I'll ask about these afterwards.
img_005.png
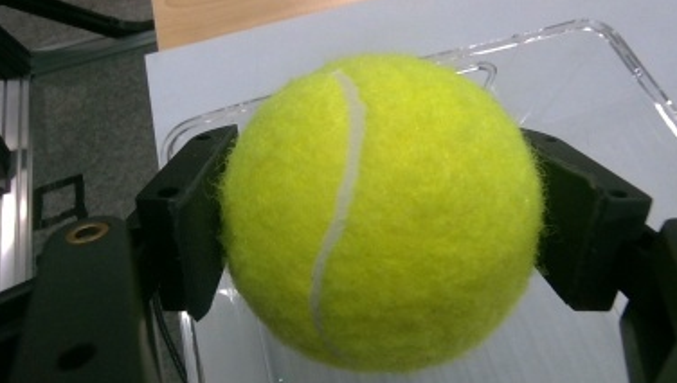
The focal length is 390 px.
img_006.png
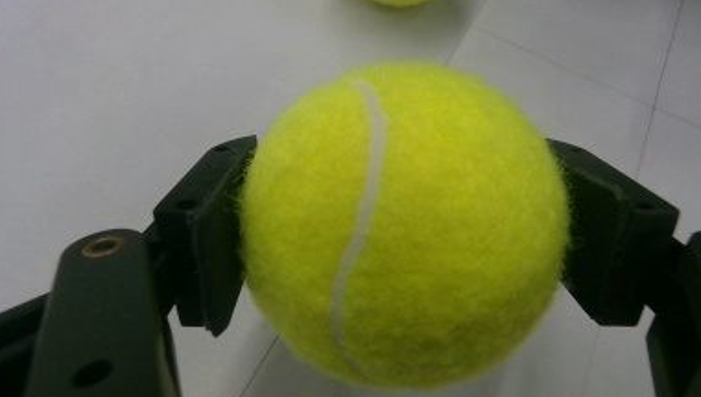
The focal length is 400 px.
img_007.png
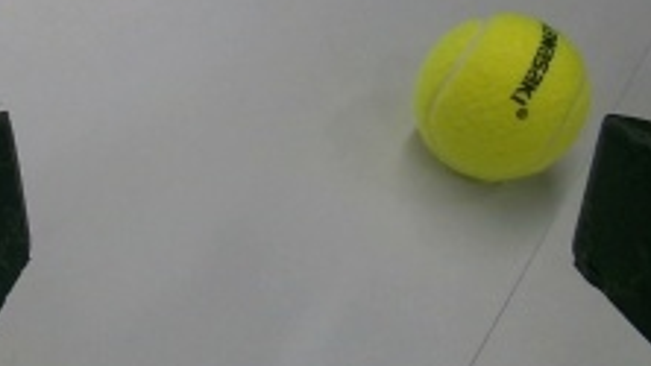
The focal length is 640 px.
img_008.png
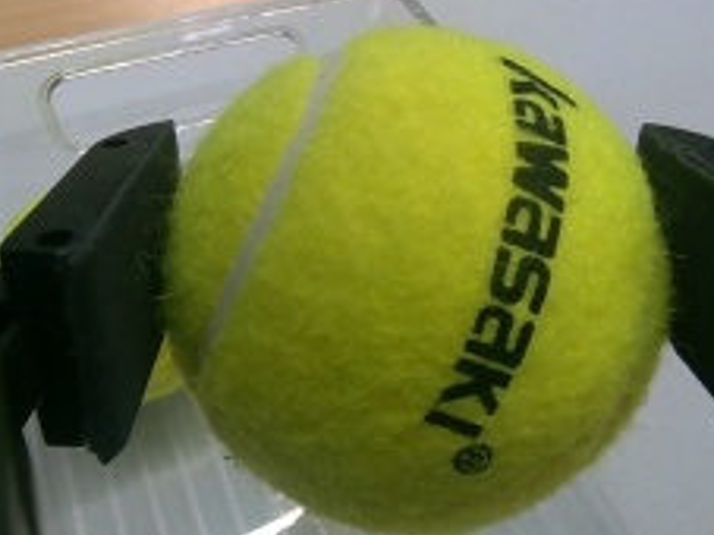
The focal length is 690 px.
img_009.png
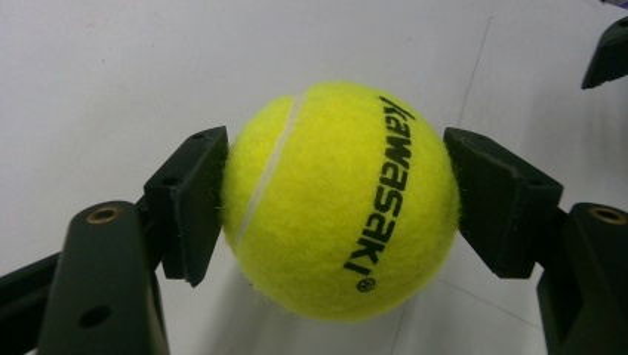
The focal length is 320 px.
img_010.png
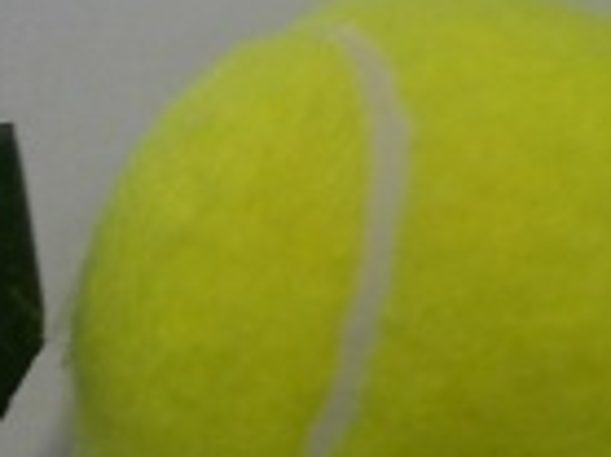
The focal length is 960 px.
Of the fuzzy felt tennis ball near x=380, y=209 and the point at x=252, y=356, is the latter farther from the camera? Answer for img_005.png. Yes.
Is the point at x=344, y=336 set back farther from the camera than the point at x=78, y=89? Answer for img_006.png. No.
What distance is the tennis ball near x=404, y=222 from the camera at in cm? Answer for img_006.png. 7 cm from the camera.
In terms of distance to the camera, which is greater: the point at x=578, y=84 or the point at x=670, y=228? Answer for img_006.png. The point at x=578, y=84 sits farther back.
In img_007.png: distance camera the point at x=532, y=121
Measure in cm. It's roughly 24 cm from the lens.
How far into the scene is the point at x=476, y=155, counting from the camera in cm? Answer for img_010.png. It's about 6 cm away.
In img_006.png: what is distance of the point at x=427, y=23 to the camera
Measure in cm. Depth: 19 cm.
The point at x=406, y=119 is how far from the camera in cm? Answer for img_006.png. 7 cm from the camera.
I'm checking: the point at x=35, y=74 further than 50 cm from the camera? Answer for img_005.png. Yes.
